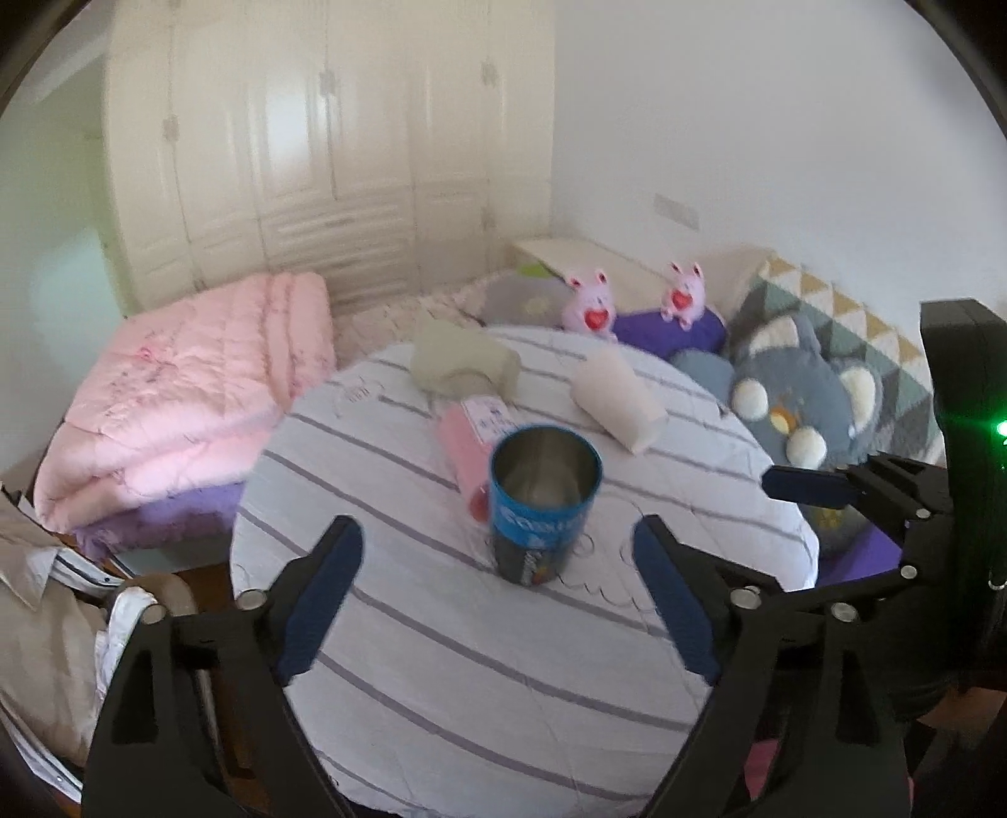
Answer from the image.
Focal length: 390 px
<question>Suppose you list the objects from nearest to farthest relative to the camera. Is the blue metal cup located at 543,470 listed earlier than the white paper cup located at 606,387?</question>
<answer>yes</answer>
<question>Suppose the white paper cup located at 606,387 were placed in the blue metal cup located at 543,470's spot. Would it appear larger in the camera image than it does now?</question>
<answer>yes</answer>
